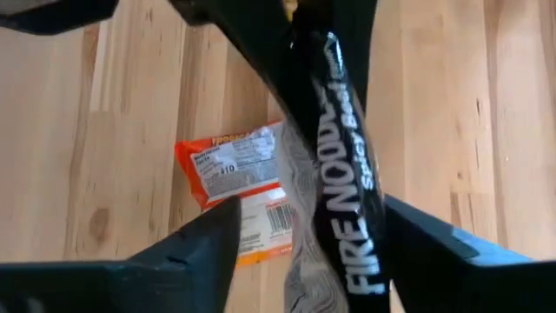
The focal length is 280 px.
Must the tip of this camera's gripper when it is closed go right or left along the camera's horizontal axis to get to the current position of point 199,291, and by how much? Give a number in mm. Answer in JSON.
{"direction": "left", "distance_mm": 30}

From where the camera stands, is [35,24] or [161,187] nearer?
[35,24]

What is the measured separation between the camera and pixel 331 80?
79mm

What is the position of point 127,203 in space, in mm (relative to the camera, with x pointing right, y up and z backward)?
(-147, -44, -263)

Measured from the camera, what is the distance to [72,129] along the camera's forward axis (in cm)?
27.1

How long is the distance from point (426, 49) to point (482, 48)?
0.191ft

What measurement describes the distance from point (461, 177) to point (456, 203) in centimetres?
2.6

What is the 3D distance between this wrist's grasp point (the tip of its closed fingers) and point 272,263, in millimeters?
170

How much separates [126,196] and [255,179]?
13.3 centimetres

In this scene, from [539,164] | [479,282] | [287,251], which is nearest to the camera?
[479,282]

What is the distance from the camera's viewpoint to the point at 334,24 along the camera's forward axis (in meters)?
0.082

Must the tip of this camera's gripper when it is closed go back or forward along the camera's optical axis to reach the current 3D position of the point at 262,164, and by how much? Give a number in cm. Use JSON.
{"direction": "forward", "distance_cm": 12.2}

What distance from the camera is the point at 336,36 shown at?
82 mm

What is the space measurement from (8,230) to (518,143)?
494mm

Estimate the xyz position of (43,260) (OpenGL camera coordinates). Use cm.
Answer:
(-22.0, -9.5, -25.6)

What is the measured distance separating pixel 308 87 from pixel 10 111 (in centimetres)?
33.1

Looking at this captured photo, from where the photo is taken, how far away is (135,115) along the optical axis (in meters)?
0.274

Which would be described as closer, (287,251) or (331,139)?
(331,139)

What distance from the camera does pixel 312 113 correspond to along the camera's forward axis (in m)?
0.091

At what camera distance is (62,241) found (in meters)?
0.258

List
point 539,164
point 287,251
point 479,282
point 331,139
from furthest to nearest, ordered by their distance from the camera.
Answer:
point 539,164, point 287,251, point 331,139, point 479,282

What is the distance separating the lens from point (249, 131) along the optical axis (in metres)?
0.252

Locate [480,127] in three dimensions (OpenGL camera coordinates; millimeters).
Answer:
(196, 29, -277)

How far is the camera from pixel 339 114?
7.8 cm

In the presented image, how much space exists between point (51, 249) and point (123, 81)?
0.171 meters

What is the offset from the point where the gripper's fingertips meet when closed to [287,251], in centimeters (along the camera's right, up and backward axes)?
(-0.6, -6.4, -13.4)

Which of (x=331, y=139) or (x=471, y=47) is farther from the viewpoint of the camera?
(x=471, y=47)
